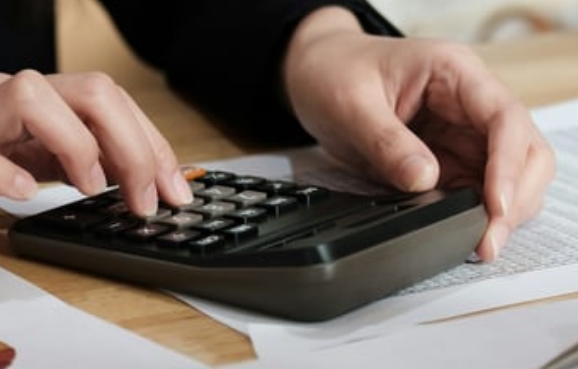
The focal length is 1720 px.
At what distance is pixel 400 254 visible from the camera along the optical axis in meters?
0.79

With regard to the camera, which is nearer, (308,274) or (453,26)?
(308,274)

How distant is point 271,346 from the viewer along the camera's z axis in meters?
0.74

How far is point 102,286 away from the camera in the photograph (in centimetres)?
82

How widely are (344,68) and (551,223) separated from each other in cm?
17

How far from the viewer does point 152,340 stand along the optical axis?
75cm

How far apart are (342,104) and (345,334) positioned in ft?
0.85

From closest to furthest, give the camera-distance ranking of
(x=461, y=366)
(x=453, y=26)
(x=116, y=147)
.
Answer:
1. (x=461, y=366)
2. (x=116, y=147)
3. (x=453, y=26)

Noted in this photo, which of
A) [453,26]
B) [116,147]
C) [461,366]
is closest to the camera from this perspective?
[461,366]

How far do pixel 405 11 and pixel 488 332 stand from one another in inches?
48.3

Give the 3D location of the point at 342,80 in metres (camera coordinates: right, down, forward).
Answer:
(0.03, -0.06, 1.01)

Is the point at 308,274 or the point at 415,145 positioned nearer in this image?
the point at 308,274

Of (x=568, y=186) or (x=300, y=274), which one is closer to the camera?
(x=300, y=274)

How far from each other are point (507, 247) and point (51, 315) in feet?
0.80

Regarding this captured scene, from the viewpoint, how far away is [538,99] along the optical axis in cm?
118

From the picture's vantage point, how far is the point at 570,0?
1.88 meters

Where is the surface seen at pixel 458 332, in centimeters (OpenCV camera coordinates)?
(7, 6, 74)

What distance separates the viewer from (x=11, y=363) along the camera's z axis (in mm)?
713

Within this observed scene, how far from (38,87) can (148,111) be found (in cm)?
35

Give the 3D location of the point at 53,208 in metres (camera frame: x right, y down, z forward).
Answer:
(-0.12, 0.01, 0.90)

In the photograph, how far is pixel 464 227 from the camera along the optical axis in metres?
0.84

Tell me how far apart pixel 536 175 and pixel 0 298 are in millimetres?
293

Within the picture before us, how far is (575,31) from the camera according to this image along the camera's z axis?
138 cm
